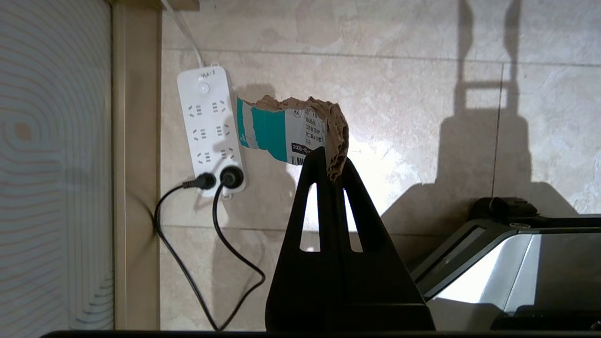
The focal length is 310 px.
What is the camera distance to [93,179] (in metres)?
0.431

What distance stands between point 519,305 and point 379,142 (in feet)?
1.084

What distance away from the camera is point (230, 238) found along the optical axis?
0.595 metres

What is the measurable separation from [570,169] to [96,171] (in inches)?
32.62

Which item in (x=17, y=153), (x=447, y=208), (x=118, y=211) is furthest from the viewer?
(x=447, y=208)

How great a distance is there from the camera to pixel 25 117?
32.2cm

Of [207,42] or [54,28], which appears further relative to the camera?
[207,42]

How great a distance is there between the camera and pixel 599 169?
0.582m

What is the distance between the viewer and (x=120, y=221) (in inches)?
19.00

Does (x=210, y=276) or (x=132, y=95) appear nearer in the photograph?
(x=132, y=95)

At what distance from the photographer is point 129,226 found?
19.74 inches

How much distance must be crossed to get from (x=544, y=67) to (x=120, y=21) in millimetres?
740

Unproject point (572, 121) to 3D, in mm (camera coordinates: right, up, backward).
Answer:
(520, 100, -575)

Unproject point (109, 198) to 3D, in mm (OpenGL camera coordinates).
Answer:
(-295, -39, -468)

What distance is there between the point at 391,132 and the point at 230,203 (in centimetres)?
33.6

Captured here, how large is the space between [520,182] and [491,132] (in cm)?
11.4

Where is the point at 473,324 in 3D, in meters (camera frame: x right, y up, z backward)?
(0.200, -0.174, -0.348)

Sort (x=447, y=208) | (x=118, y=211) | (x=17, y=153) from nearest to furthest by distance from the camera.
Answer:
(x=17, y=153)
(x=118, y=211)
(x=447, y=208)

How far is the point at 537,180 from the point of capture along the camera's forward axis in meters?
0.584

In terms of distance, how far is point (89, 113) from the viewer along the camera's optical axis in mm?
417

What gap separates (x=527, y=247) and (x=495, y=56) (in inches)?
15.63

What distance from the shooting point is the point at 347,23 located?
1.838 feet
